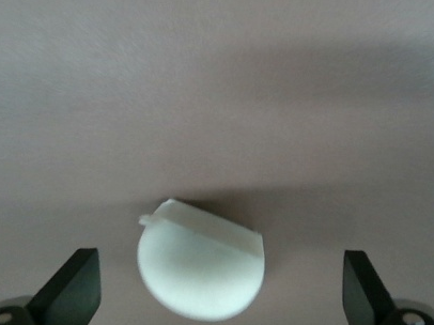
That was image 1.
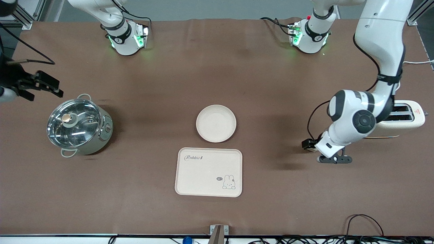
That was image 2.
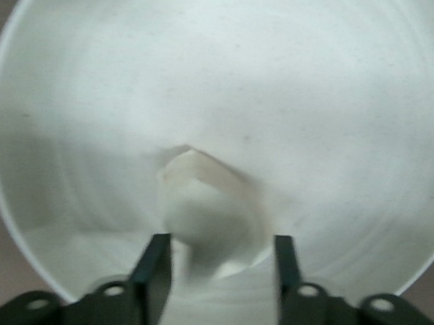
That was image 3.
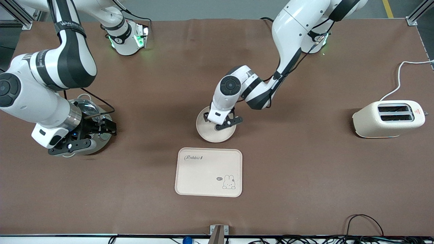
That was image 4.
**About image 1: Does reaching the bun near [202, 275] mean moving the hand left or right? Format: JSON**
{"answer": "left"}

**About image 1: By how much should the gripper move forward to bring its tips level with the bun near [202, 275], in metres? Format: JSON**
{"answer_m": 0.038}

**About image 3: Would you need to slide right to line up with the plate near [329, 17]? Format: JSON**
{"answer": true}

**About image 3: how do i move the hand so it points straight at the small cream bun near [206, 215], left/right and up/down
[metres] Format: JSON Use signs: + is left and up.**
{"left_m": 0.006, "up_m": 0.022}

